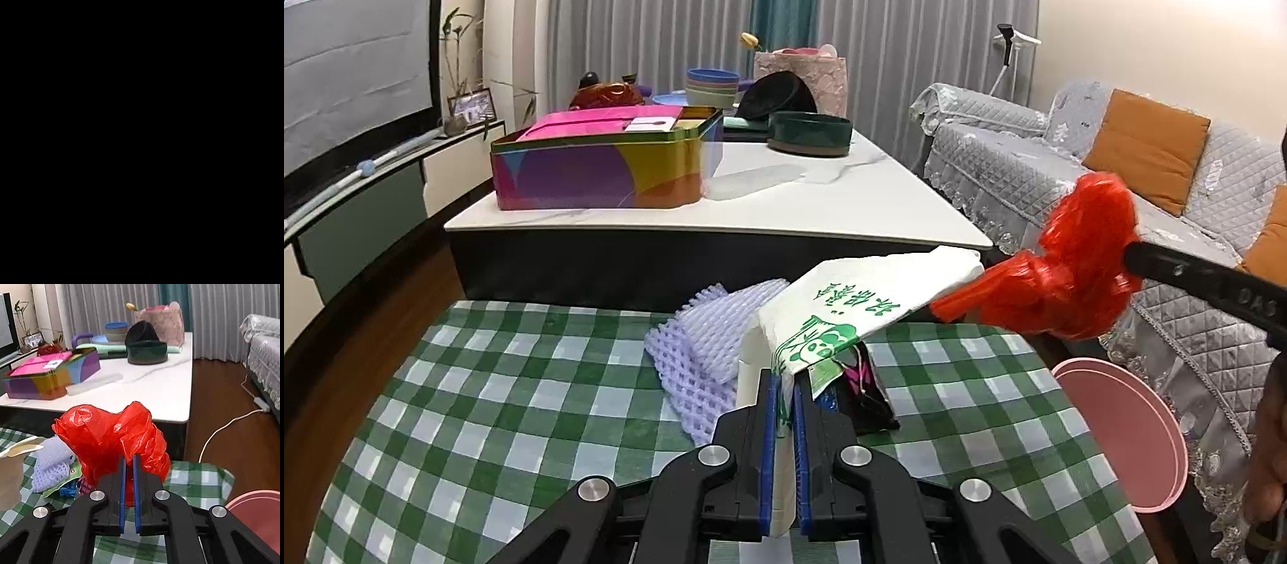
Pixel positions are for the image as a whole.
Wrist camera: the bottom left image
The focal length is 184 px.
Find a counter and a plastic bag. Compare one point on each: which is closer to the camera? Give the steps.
Counter: at (153, 387), depth ≈ 42.5 cm
Plastic bag: at (116, 441), depth ≈ 12.4 cm
Depths: 12.4 < 42.5
Closer: plastic bag
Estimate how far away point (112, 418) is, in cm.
13.2
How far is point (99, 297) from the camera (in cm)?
189.3
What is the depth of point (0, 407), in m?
0.48
